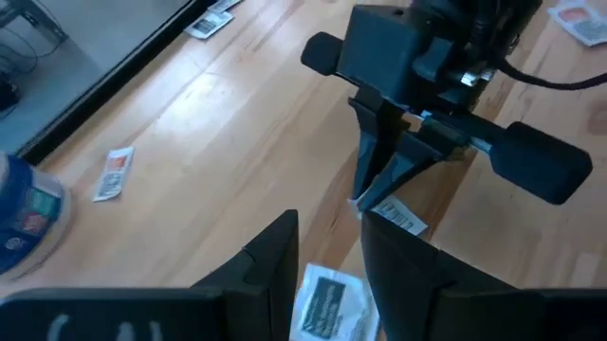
* **camera-to-pixel <238, 91> distance:** 13.7 inches
* **lens-to-pixel <311, 306> distance:** 8.4 inches
* **deeper of pixel <466, 223> and pixel <559, 25>:** pixel <559, 25>
* **distance from camera to pixel <355, 173>:** 9.4 inches
* **farther from viewpoint pixel <508, 98> vs pixel <93, 26>:** pixel <93, 26>
